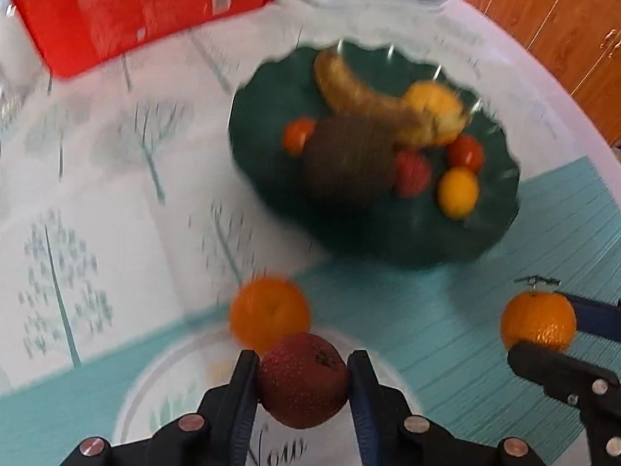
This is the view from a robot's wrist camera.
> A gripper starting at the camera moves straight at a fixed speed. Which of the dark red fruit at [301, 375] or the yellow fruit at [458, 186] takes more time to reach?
the yellow fruit
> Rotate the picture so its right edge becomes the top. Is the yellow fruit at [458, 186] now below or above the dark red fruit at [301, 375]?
above
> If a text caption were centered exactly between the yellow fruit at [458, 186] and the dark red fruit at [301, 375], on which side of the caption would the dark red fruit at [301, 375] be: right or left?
left
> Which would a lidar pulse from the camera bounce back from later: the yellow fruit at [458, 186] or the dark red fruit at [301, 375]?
the yellow fruit
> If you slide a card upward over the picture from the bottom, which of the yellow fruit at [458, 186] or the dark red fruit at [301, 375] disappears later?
the yellow fruit
